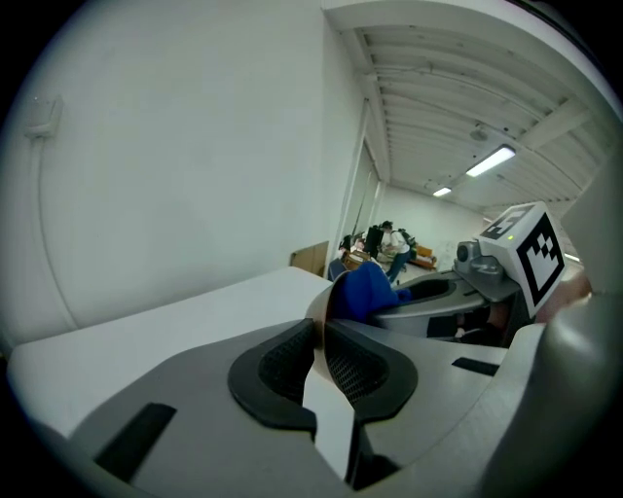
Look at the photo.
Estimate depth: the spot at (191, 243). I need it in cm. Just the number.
40.9
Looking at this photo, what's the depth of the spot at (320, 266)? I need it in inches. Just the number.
59.6
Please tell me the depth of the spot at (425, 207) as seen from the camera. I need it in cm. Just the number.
414.6
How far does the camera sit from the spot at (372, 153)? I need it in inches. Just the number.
98.8
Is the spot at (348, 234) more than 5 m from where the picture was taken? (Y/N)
N.
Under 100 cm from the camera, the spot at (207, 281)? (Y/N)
Y.
